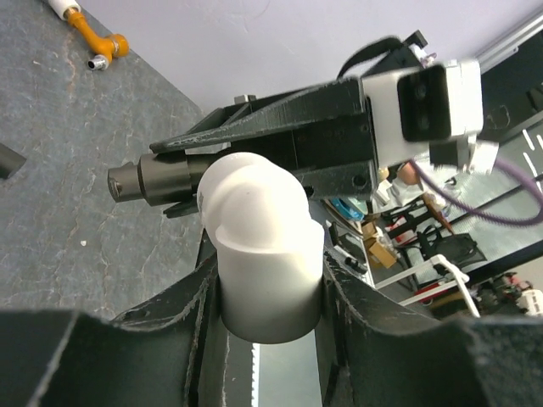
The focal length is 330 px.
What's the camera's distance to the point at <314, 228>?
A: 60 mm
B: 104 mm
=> B: 104 mm
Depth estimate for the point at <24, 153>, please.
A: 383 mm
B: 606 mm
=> A: 383 mm
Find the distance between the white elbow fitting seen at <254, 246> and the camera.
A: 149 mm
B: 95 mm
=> B: 95 mm
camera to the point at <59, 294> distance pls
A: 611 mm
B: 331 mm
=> B: 331 mm
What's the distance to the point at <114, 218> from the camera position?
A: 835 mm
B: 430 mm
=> B: 430 mm
